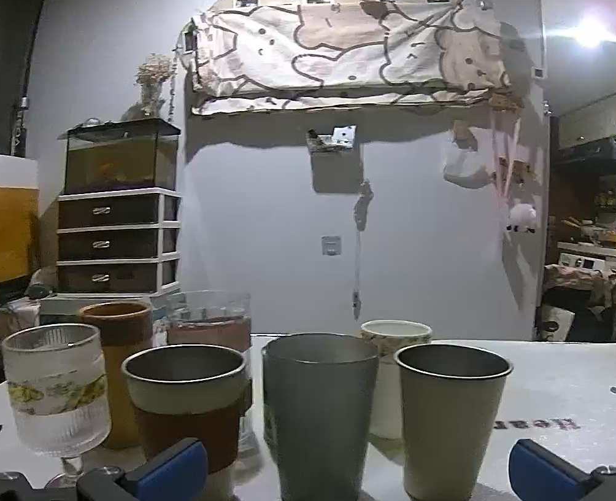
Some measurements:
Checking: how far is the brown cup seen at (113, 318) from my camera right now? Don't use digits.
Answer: thirty-four centimetres
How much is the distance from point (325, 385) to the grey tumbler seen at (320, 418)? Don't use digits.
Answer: two centimetres
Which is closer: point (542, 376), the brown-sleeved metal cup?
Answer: the brown-sleeved metal cup
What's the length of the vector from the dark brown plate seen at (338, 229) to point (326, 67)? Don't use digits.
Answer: no dark brown plate in view
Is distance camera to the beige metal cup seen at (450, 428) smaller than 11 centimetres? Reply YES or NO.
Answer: NO
